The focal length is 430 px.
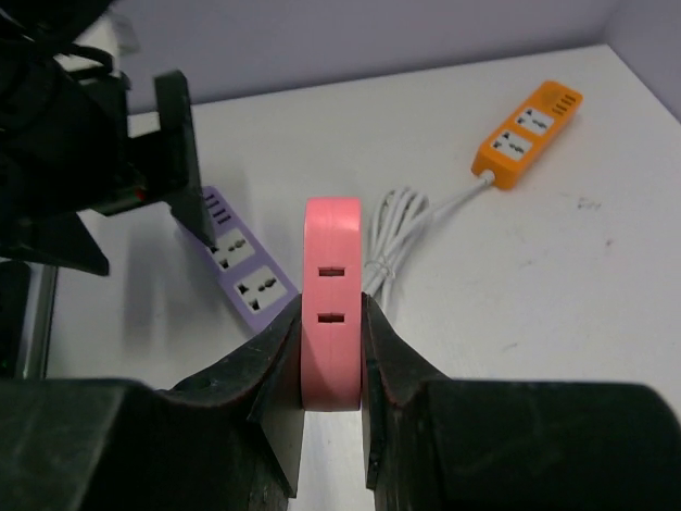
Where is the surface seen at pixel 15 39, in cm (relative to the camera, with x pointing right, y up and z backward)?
(-14.6, 9.7, -19.3)

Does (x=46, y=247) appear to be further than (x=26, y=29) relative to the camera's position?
Yes

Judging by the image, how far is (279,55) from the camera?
50.4 centimetres

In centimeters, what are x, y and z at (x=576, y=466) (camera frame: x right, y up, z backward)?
(1.7, -1.5, -3.0)

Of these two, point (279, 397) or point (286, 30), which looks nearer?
point (279, 397)

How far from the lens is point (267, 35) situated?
479 millimetres

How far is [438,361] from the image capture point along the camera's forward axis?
0.353 meters

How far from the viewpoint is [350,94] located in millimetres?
529

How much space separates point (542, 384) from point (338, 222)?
0.092 meters

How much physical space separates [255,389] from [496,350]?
0.325 meters

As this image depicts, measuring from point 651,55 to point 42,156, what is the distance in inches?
25.82

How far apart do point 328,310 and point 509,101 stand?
50.0 centimetres

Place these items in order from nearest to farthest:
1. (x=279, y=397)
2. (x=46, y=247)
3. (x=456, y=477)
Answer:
1. (x=456, y=477)
2. (x=279, y=397)
3. (x=46, y=247)

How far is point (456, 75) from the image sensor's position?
547 millimetres

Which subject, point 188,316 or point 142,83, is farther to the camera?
point 142,83

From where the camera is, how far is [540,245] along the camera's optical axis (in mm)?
411

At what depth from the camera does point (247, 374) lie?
0.081 metres

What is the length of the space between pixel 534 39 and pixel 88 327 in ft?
2.085

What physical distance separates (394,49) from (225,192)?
0.932ft

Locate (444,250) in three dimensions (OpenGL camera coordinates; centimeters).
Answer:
(10.0, 0.5, -40.9)

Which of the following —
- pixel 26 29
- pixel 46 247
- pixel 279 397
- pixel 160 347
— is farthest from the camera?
pixel 160 347

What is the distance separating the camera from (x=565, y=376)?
0.344 meters

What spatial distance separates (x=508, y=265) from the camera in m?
0.399
